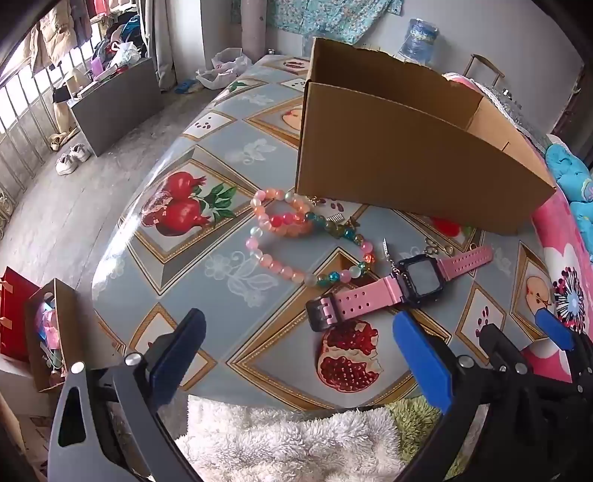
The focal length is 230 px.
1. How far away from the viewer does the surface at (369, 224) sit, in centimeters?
The surface at (369, 224) appears at a camera distance of 20.5 cm.
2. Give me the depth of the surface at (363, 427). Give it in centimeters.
The depth of the surface at (363, 427) is 12.6 cm.
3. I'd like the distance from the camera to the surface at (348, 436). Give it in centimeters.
In this image, the depth of the surface at (348, 436) is roughly 12.2 cm.
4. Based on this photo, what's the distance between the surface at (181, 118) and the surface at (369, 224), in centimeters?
Measured in 3D, the distance from the surface at (181, 118) to the surface at (369, 224) is 132.0 cm.
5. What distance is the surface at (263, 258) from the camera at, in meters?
The surface at (263, 258) has a depth from the camera of 0.174 m.
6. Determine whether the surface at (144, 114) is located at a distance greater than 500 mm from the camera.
Yes
